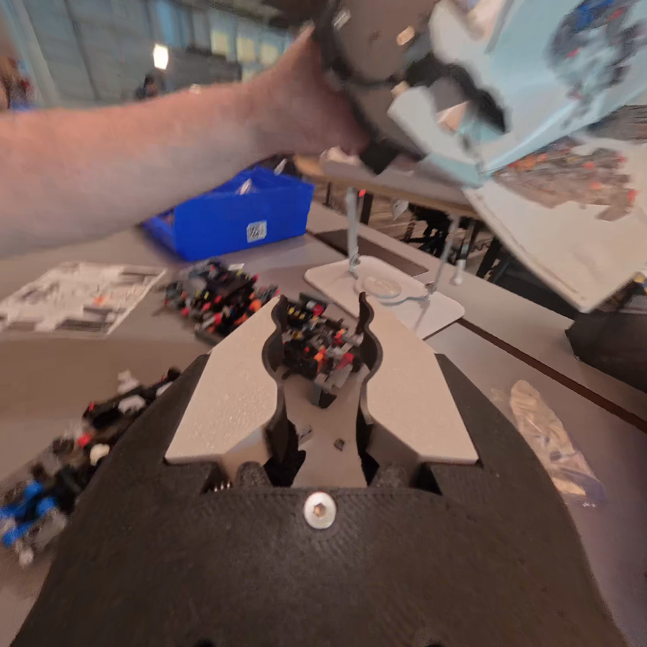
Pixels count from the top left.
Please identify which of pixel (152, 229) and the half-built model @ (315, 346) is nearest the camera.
half-built model @ (315, 346)
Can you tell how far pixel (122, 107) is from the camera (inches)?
8.4
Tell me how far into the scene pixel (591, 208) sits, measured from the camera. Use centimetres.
23.6
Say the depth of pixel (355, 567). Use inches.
1.7
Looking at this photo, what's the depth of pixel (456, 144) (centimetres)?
19.6
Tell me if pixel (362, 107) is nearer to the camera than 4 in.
No
